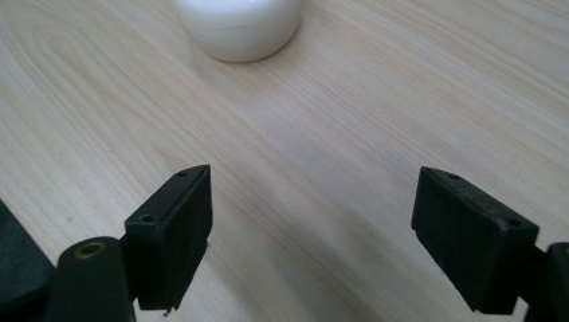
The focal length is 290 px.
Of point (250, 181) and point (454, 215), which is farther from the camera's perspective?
point (250, 181)

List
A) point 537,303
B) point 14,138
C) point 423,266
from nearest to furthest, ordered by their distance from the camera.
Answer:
point 537,303 < point 423,266 < point 14,138

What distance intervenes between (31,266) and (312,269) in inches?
4.70

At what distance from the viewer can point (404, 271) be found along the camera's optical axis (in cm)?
12.4

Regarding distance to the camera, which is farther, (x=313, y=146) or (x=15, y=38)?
(x=15, y=38)

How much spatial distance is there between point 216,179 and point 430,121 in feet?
0.356

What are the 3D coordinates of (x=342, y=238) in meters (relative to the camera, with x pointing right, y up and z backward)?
(0.026, -0.034, -0.129)

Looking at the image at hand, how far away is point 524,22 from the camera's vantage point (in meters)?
0.161

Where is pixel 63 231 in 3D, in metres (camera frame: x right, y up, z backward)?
(-0.102, -0.033, -0.134)

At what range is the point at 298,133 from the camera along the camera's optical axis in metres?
0.145

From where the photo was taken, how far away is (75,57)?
16.4 centimetres

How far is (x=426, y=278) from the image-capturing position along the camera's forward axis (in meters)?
0.122

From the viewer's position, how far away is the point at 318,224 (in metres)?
0.131

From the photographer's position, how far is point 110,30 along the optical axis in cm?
16.9

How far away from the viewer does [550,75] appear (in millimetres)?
150

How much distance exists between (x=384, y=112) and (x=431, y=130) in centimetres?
2.4

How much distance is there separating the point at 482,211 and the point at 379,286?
0.224 ft

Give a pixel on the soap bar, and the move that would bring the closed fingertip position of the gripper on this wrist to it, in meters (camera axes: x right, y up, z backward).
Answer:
[239,23], offset (-0.029, 0.068, -0.017)
